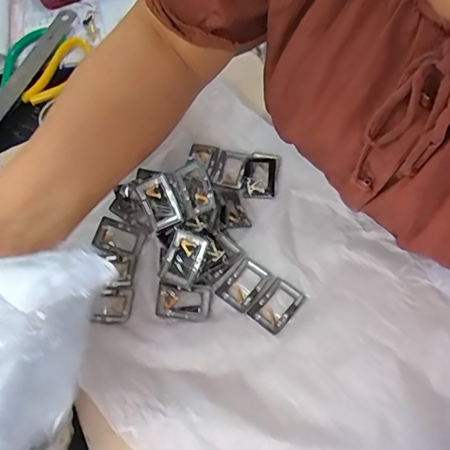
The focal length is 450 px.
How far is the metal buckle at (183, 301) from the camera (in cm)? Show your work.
Edge pixels: (156, 299), (210, 306)
Real span ≈ 4.3 cm
Span in the image = √((210 - 156)² + (306 - 299)²) = 54 px
Distance from the camera = focal length · real span / span in the image = 450 · 4.3 / 54 = 35.8 cm
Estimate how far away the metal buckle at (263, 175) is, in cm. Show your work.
Edge pixels: (260, 153), (260, 198)
Real span ≈ 4.1 cm
Span in the image = 198 - 153 = 45 px
Distance from the camera = focal length · real span / span in the image = 450 · 4.1 / 45 = 41.0 cm
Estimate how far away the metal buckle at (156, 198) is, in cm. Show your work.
Edge pixels: (149, 178), (170, 226)
Real span ≈ 4.4 cm
Span in the image = √((170 - 149)² + (226 - 178)²) = 52 px
Distance from the camera = focal length · real span / span in the image = 450 · 4.4 / 52 = 38.1 cm
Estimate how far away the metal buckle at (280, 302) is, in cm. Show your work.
Edge pixels: (292, 285), (260, 324)
Real span ≈ 4.0 cm
Span in the image = √((292 - 260)² + (324 - 285)²) = 50 px
Distance from the camera = focal length · real span / span in the image = 450 · 4.0 / 50 = 36.0 cm
